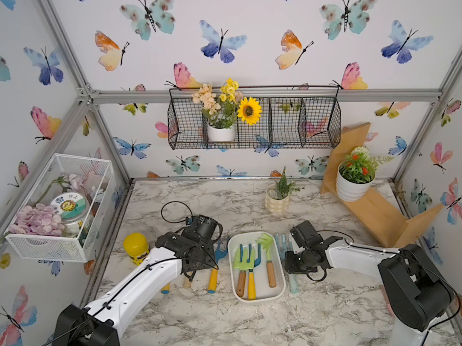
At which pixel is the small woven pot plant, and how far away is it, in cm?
(277, 195), 104.4 cm
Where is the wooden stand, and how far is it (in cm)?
(378, 213), 103.3 cm
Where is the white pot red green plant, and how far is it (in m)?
(354, 178), 0.967 m
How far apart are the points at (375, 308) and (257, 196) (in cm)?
58.7
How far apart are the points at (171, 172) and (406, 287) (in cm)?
101.8
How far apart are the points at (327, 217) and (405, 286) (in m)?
0.624
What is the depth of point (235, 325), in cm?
85.1
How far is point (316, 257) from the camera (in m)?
0.712
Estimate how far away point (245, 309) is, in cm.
88.1
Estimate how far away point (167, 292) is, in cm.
90.9
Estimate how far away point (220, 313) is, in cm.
87.4
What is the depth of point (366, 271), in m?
0.592
